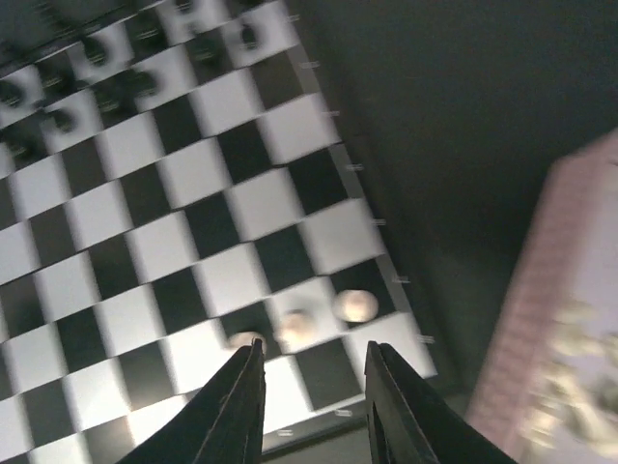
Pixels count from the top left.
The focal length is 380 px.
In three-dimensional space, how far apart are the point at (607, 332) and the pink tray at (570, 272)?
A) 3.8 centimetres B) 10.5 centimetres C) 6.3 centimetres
C
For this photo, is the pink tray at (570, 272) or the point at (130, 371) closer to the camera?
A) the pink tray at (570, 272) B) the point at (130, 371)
A
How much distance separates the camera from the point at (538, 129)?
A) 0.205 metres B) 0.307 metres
A
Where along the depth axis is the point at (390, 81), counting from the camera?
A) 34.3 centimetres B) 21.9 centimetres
B
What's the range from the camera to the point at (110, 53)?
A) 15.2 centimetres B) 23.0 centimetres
B
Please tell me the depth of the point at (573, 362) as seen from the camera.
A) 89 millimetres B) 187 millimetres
B
